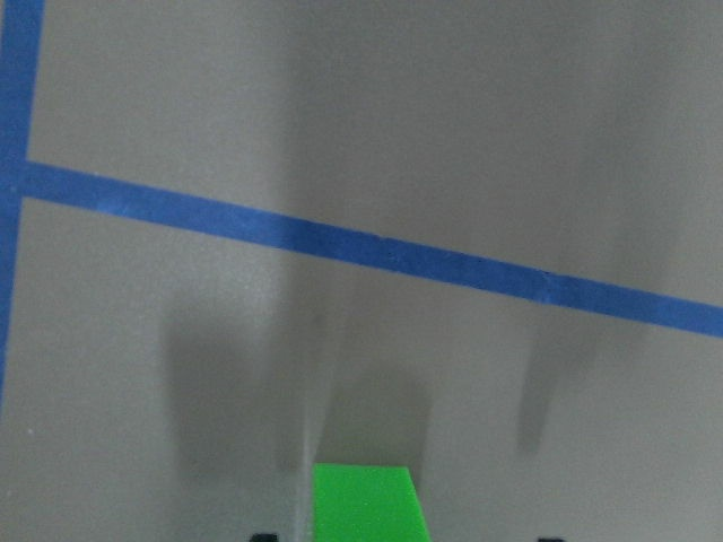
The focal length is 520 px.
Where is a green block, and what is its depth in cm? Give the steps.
Location: (363, 503)
Opposite edges: (314, 503), (418, 503)
Span in pixels = 418 - 314 = 104 px
Real span ≈ 3.0 cm
Depth = focal length * real span / span in pixels = 520 * 3.0 / 104 = 15.0 cm
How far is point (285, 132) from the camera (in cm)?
15.2
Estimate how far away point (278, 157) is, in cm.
15.3
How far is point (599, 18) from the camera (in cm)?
15.5
